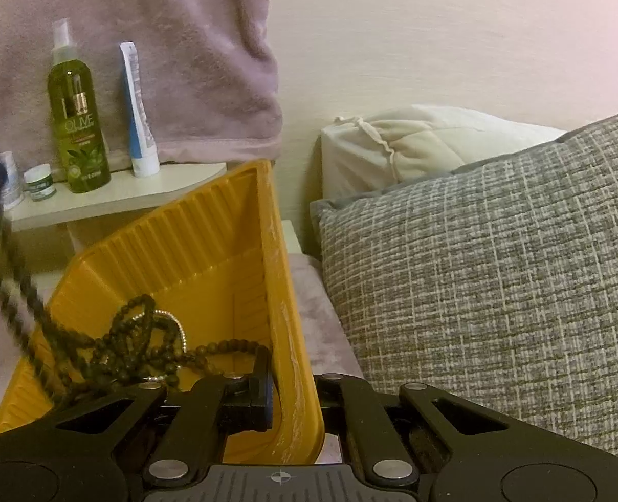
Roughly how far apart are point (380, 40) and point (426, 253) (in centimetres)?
28.1

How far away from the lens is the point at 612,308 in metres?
0.161

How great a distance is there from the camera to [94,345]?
244mm

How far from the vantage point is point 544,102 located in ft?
1.533

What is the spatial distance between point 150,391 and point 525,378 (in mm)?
190

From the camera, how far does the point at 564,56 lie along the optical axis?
1.417 ft

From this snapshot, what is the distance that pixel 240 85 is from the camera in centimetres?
34.6

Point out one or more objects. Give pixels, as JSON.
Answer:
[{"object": "bead strand", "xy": [31, 298]}, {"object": "silver chain", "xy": [183, 339]}]

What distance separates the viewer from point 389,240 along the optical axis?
0.919 feet

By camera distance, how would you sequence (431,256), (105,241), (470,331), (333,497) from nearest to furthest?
(333,497) → (470,331) → (431,256) → (105,241)

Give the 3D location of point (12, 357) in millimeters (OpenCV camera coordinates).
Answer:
(-262, 93, 255)

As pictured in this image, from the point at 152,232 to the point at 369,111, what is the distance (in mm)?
289

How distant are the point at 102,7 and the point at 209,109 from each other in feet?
0.517

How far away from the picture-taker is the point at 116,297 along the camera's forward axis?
0.977 feet

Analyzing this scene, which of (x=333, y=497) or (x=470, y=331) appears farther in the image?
(x=470, y=331)

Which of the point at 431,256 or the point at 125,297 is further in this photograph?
the point at 125,297

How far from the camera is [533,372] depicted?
17.8 centimetres

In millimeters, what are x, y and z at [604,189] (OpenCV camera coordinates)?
(187, -41, 186)
